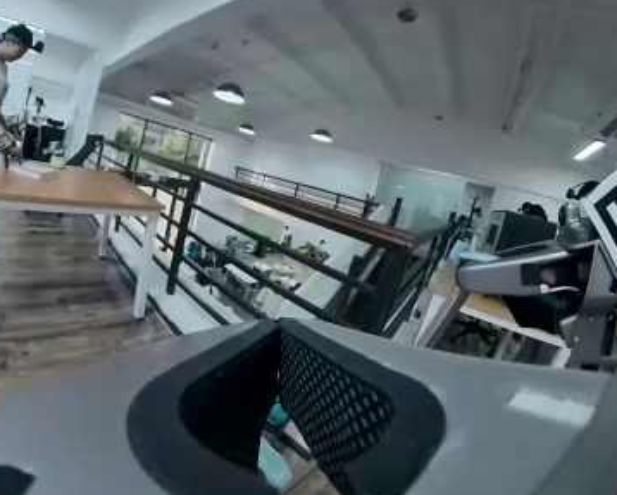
Tell me whether the spot at <130, 268> is closer to the camera than the spot at <130, 204>. -> no
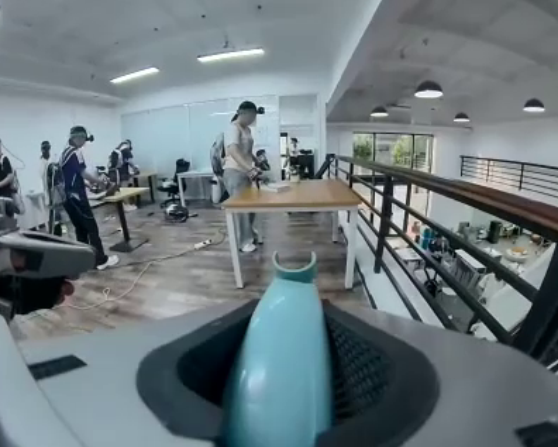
Tell me whether the spot at <193, 240> is closer to the camera than the spot at <458, 107>. -> yes
